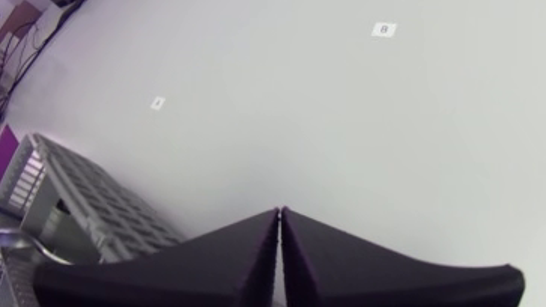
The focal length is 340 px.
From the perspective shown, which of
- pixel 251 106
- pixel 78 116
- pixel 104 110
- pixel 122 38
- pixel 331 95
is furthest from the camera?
pixel 122 38

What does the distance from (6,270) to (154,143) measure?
189mm

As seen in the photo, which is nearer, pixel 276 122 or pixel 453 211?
pixel 453 211

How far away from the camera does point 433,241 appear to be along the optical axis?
169 mm

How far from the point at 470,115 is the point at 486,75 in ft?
0.106

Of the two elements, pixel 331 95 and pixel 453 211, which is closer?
pixel 453 211

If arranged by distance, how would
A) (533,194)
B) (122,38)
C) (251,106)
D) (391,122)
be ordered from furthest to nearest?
(122,38) → (251,106) → (391,122) → (533,194)

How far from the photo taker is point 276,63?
0.283 m

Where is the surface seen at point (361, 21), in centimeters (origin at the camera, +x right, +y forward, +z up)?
(7.2, 25.8, 10.7)

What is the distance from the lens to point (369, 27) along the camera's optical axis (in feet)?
0.826

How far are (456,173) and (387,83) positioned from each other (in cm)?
8.1

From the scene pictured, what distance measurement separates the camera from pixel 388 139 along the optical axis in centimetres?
20.7

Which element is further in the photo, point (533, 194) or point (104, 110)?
point (104, 110)

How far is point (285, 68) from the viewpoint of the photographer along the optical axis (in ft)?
0.907

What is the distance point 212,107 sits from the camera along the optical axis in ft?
0.977

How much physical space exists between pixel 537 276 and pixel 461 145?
91mm

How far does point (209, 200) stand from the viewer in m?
0.255

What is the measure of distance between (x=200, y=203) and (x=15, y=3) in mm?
2434

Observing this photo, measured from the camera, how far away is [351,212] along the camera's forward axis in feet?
0.657

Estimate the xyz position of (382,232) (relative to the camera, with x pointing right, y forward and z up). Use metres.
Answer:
(0.062, 0.186, -0.046)

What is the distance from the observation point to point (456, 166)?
179 mm

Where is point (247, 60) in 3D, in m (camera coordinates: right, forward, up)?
(-0.024, 0.303, 0.084)

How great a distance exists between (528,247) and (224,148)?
224mm
